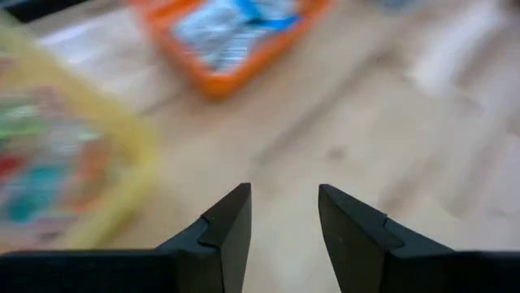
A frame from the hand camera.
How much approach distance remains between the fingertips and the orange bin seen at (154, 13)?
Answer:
14.6 centimeters
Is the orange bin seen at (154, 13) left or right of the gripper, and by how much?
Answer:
10.0 centimeters to the left
